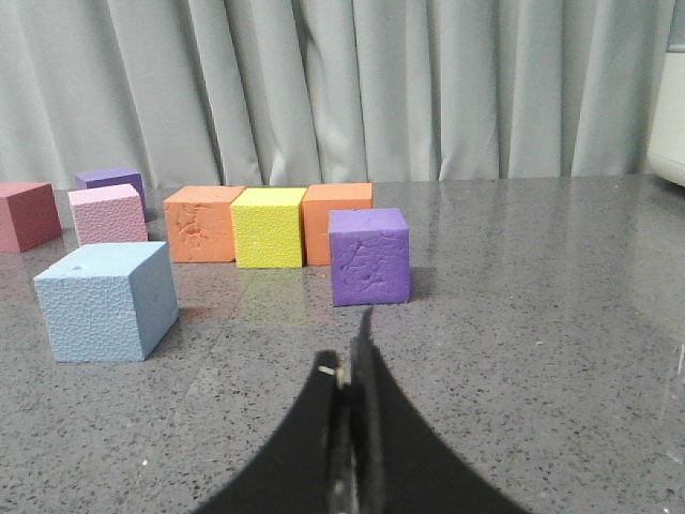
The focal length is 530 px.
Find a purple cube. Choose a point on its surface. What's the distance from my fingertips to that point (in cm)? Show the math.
Where the fingertips would meet: pixel (352, 389), depth ≈ 11.7 cm
Purple cube: pixel (369, 256), depth ≈ 38.2 cm
Ahead = object depth - fingertip depth = 38.2 - 11.7 = 26.5 cm
Right of the fingertips ≈ 1.9 cm
Down from the fingertips ≈ -2.3 cm
Distance = sqrt(ahead^2 + right^2 + down^2) = sqrt(26.5^2 + 1.9^2 + (-2.3)^2) = 26.7 cm
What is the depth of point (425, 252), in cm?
49.6
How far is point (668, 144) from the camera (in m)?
0.62
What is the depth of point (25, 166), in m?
0.82
